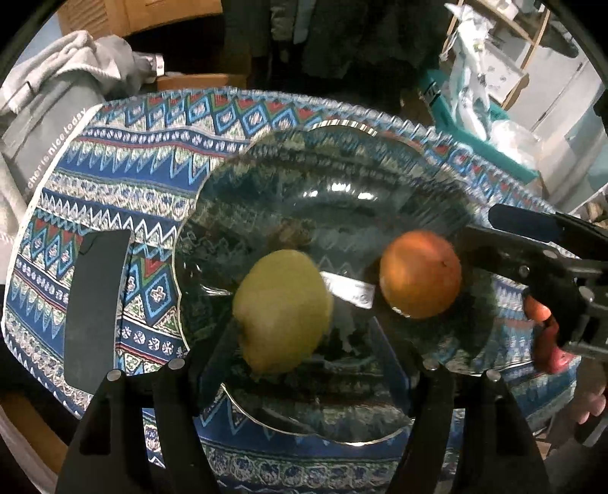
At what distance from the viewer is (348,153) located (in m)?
0.192

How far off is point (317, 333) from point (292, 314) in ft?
0.067

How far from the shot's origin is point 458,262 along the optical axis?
135 millimetres

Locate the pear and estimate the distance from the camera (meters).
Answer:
(283, 311), 0.119 meters

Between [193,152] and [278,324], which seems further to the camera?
[193,152]

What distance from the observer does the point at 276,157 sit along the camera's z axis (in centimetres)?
18.3

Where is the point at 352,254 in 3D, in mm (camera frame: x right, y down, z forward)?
(43, -2, 197)

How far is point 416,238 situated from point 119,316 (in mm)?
243

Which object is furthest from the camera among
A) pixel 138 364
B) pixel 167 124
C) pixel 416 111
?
pixel 416 111

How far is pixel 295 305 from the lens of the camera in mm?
122

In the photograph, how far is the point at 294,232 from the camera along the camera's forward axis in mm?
198

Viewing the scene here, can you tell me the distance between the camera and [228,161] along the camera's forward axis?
16.8 centimetres

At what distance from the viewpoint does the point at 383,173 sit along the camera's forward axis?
7.72 inches

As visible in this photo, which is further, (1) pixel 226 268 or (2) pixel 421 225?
(2) pixel 421 225

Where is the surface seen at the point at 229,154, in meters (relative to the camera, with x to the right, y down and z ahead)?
(-0.077, -0.107, 0.221)

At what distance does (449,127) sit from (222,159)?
414 millimetres

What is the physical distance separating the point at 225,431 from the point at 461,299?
22.0 centimetres

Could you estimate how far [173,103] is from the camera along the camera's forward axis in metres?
0.219
